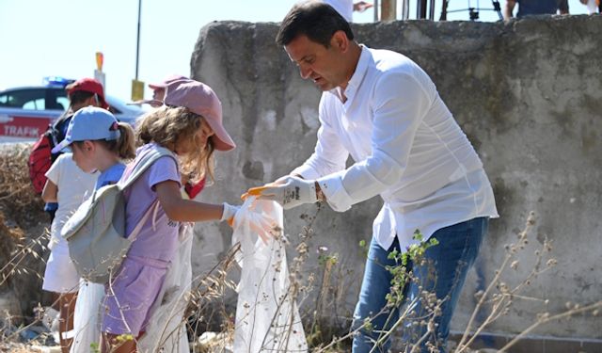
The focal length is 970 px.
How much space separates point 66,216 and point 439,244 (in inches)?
91.7

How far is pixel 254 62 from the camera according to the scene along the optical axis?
18.7 ft

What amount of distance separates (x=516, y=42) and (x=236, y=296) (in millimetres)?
2144

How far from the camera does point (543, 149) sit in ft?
17.7

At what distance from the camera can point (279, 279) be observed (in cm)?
345

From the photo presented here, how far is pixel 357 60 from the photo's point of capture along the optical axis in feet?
10.6

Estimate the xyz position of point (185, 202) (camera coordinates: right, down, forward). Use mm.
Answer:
(-392, 90, 3305)

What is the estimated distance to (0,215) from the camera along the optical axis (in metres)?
6.92

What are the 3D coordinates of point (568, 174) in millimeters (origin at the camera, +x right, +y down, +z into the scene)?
(1481, -10, 5371)

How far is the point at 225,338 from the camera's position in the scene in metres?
3.50

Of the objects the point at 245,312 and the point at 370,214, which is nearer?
the point at 245,312

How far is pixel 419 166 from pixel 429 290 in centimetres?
41

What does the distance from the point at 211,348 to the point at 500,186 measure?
7.43 ft

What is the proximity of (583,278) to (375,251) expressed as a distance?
2.27 meters

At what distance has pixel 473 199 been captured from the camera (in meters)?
3.24

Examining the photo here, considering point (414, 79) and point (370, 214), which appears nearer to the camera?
point (414, 79)

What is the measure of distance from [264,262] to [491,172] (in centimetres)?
236

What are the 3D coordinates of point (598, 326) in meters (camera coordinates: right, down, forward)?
(1.63, 0.82, 5.30)

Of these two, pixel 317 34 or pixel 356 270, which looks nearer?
pixel 317 34

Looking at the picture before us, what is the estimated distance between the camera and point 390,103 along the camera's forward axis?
303cm

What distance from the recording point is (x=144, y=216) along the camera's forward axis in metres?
3.44
